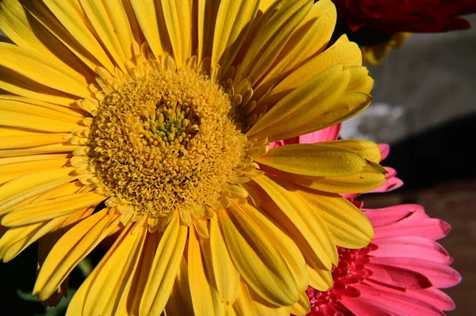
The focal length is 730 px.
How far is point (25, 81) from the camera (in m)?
0.175
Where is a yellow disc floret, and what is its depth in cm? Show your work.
Location: (165, 143)
Edges: (90, 162), (235, 124)
Apparent size = sqrt((235 - 90)**2 + (162 - 124)**2) = 150 px
Real size ~ 3.8 cm
Distance = focal length * real size / apparent size = 730 * 3.8 / 150 = 18.5 cm
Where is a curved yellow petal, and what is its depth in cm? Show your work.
Location: (342, 182)
Edges: (274, 173), (385, 179)
Apparent size = sqrt((385 - 274)**2 + (179 - 173)**2) = 111 px
Real size ~ 2.4 cm
Distance = focal length * real size / apparent size = 730 * 2.4 / 111 = 15.8 cm
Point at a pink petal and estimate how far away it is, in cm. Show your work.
Location: (423, 268)
Edges: (370, 257), (460, 279)
Apparent size = sqrt((460 - 370)**2 + (279 - 257)**2) = 93 px
Real size ~ 2.3 cm
Distance = focal length * real size / apparent size = 730 * 2.3 / 93 = 18.1 cm
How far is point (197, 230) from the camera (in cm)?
17.3
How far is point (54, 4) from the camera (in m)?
0.162
